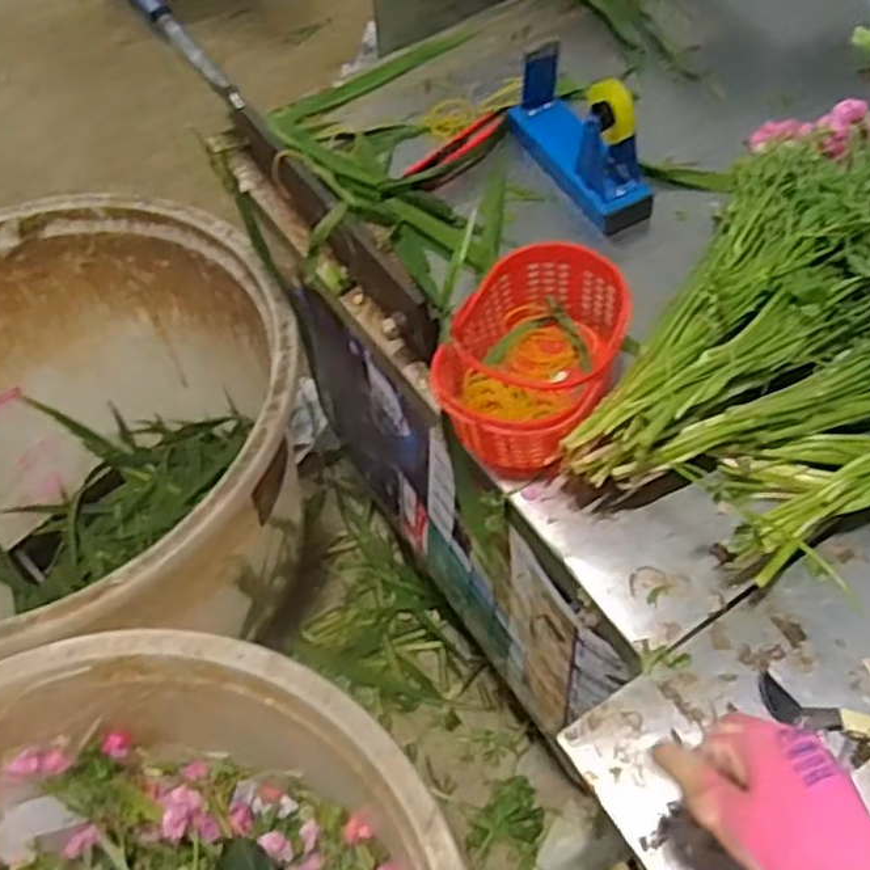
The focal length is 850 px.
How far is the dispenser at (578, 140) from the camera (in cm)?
90.0
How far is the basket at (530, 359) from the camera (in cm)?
75.1
